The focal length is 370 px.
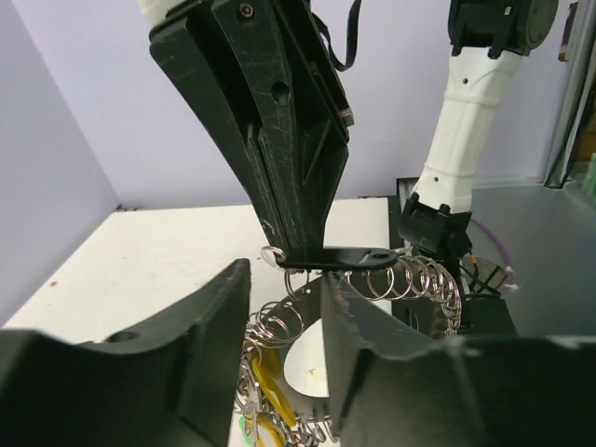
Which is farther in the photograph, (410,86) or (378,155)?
(378,155)

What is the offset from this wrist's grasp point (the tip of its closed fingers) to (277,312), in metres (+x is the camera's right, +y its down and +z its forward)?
(-0.004, 0.023, 0.025)

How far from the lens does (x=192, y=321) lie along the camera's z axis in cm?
8.4

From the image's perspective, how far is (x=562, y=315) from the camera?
49.5 cm

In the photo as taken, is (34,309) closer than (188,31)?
No

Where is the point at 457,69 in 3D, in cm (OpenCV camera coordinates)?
(19.0, -18.6, 42.6)

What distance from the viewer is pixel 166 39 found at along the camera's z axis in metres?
0.156

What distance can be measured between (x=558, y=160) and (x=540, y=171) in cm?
4.6

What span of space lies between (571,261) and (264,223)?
0.592 m

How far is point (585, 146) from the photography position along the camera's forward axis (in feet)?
2.394

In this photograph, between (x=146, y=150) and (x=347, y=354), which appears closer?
(x=347, y=354)

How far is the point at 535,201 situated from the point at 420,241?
35.2cm

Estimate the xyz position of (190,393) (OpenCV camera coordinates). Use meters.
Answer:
(-0.021, 0.033, 0.073)

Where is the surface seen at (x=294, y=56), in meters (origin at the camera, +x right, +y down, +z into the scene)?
(-0.001, -0.078, 0.166)

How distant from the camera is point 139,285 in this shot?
2.279 ft

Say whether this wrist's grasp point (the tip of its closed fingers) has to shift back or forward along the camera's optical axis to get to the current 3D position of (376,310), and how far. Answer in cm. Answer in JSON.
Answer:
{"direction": "back", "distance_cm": 5.5}

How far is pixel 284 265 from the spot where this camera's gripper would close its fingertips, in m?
0.025

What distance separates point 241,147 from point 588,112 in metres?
0.740

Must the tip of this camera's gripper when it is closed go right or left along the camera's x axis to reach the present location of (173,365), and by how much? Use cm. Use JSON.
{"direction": "left", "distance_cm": 1.6}

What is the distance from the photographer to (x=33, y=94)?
756mm

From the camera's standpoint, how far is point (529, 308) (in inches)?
20.14

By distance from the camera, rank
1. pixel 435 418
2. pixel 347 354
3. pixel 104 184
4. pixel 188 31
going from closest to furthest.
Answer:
pixel 435 418 < pixel 347 354 < pixel 188 31 < pixel 104 184

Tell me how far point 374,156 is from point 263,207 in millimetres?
664

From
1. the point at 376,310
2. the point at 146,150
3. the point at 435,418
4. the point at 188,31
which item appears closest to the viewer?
the point at 435,418

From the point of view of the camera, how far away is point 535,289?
536 millimetres

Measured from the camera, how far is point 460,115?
1.422 ft

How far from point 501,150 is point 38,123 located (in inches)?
37.82
